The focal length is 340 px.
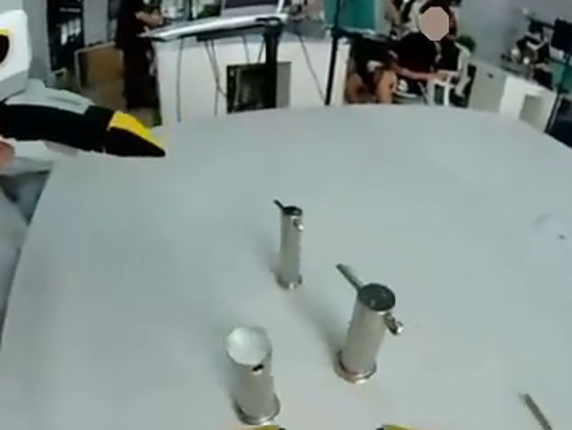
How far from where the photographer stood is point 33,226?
31.4 cm

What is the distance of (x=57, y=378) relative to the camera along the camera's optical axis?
0.17 meters

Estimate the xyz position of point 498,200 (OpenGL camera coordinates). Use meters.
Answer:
(0.272, 0.029, -0.386)

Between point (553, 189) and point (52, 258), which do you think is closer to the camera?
point (52, 258)

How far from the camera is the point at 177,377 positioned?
0.597 feet

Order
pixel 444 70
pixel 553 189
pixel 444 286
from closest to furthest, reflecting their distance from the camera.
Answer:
pixel 444 286
pixel 553 189
pixel 444 70

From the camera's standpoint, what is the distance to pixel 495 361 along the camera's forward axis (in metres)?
0.19

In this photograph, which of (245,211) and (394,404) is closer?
(394,404)

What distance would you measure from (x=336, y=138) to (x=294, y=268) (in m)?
0.32

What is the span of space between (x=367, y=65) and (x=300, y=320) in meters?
2.40

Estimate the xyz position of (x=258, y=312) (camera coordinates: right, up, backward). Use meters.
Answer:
(-0.019, -0.066, -0.227)

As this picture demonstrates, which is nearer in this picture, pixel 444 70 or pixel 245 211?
pixel 245 211

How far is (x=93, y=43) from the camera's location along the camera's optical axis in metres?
3.54

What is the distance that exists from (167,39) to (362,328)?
0.60 metres

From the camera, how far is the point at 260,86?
98.03 inches

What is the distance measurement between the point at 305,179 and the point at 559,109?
13.642ft

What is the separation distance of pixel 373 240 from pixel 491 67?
11.349 feet

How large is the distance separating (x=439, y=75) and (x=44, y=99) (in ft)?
8.23

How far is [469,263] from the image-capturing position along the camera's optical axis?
0.28 meters

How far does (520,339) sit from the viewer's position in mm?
204

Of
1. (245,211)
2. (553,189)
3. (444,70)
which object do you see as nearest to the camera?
(245,211)

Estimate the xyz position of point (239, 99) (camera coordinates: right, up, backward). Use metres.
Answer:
(-0.359, 0.879, -2.492)

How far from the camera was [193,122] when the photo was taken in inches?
21.88
